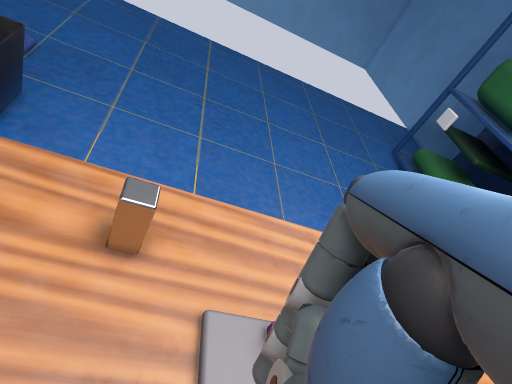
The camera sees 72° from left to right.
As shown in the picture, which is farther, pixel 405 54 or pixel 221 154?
pixel 405 54

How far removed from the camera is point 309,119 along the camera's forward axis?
3303 millimetres

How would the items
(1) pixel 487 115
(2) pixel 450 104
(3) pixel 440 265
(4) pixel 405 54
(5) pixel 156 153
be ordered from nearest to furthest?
1. (3) pixel 440 265
2. (5) pixel 156 153
3. (1) pixel 487 115
4. (2) pixel 450 104
5. (4) pixel 405 54

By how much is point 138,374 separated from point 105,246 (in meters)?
0.19

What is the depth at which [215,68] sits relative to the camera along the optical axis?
317.9 centimetres

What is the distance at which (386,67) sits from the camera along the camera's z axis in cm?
534.8

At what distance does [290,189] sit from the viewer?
7.585 feet

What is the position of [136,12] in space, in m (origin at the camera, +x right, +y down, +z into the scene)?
(-1.122, -1.685, 3.293)

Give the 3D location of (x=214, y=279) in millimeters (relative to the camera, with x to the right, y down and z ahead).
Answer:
(-67, 142, 570)

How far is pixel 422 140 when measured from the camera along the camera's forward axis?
420.8 centimetres

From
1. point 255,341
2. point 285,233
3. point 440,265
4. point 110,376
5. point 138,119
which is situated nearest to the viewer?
point 440,265

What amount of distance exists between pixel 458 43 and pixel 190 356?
4835 millimetres

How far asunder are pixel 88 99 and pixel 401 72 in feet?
14.34

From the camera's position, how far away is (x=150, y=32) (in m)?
3.11

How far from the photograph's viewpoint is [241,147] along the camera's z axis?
241.4 centimetres

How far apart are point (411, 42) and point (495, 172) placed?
2.91m

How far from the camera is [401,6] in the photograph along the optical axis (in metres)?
5.30

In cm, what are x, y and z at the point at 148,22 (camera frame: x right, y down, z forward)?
(-99.6, -157.0, 325.0)

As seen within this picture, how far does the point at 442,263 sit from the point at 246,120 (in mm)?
2691

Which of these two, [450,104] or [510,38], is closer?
[510,38]

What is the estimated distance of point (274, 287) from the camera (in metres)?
0.61

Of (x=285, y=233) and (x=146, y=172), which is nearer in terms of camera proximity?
(x=285, y=233)

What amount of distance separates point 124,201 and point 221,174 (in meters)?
1.64
